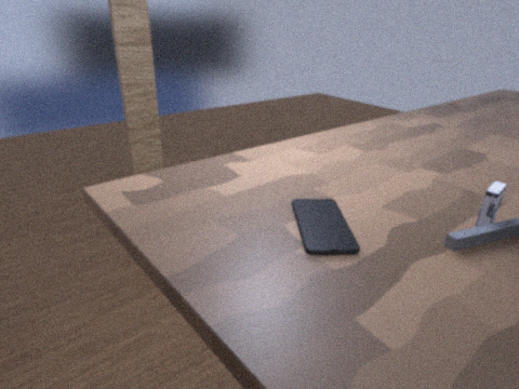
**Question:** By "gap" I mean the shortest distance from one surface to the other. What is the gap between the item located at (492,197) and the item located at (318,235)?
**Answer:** 185 mm

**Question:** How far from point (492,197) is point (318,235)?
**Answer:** 246 mm

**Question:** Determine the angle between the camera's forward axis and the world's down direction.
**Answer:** 64°

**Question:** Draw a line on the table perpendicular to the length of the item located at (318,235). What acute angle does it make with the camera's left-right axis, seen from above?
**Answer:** 4°

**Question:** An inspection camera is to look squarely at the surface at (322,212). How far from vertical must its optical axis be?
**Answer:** 0°

